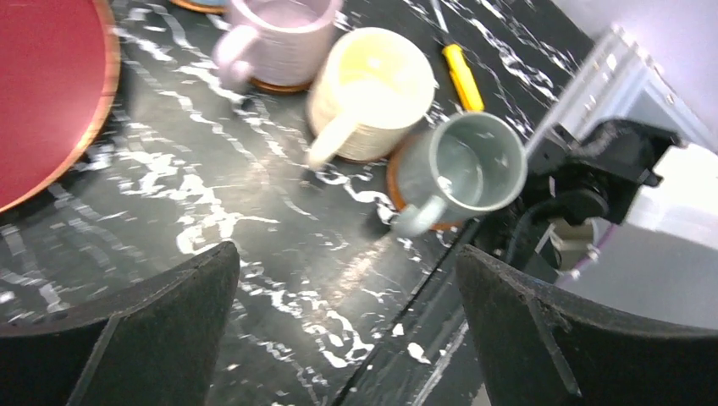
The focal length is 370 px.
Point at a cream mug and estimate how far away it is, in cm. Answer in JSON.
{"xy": [357, 120], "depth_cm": 29.7}
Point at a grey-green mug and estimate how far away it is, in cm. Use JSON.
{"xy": [460, 181], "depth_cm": 39.0}
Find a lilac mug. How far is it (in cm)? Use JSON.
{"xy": [273, 50], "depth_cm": 31.2}
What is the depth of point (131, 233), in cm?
33.3
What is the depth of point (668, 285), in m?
0.47
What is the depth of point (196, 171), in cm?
35.3
